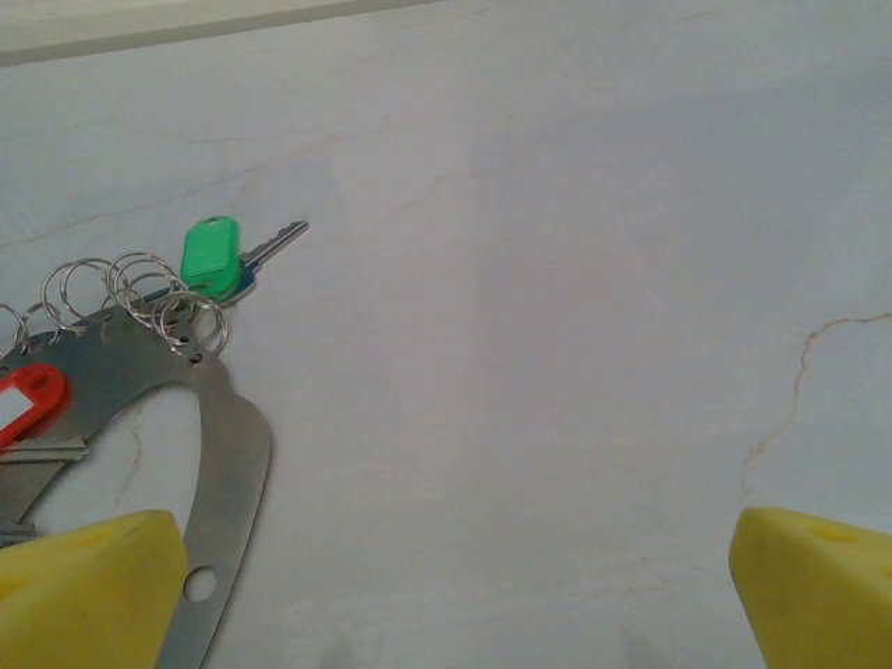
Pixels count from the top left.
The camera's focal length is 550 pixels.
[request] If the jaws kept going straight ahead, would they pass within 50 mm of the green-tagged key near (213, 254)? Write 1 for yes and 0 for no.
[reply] 0
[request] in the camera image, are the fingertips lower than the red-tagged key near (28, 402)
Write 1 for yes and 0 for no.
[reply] 1.
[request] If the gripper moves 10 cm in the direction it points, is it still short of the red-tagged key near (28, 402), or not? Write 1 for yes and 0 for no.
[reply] 0
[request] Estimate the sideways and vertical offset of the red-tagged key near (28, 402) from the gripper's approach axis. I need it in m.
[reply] Shift 0.138 m left and 0.024 m down.
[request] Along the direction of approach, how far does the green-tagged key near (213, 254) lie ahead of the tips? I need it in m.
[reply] I'd say 0.135 m.
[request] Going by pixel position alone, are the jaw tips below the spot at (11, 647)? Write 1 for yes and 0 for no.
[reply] 0.
